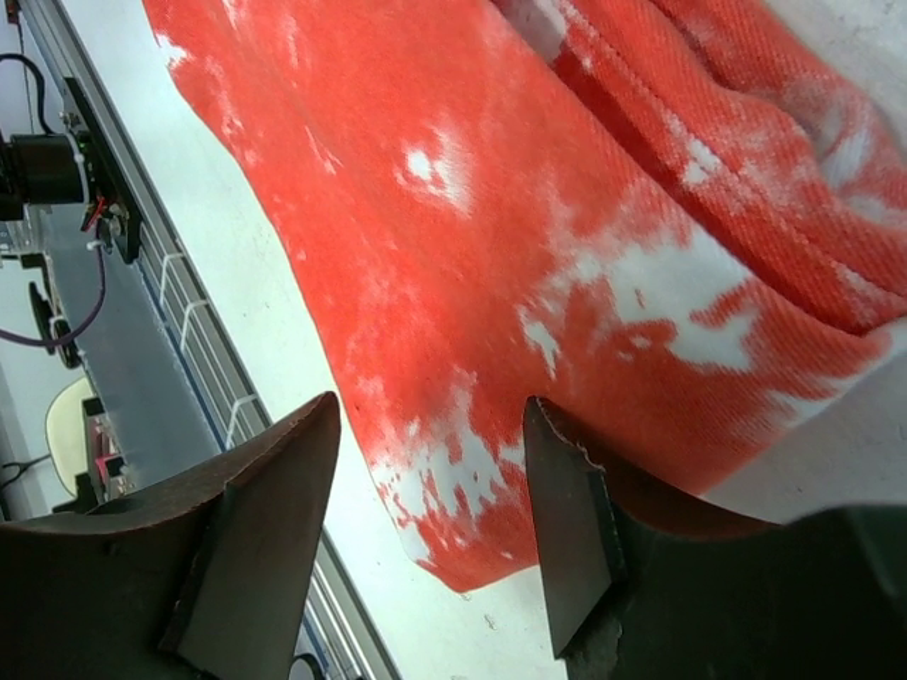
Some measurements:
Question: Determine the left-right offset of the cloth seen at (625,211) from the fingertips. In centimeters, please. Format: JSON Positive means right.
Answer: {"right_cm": 3.9}

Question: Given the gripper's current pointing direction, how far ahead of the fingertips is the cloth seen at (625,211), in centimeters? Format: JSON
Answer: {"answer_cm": 0.6}

